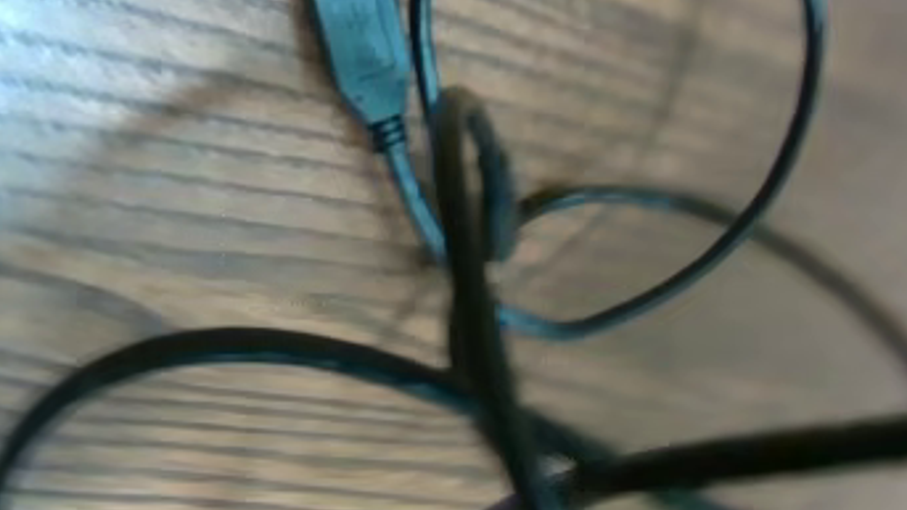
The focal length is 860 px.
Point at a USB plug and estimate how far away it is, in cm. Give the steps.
Location: (358, 14)
Endpoints: (321, 35), (398, 16)
Apparent size = sqrt((398 - 321)^2 + (35 - 16)^2) = 79 px
True size ≈ 1.6 cm
Distance from the camera = focal length * true size / apparent size = 860 * 1.6 / 79 = 17.4 cm
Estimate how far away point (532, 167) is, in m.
0.220
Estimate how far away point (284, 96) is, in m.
0.171
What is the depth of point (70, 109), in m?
0.147
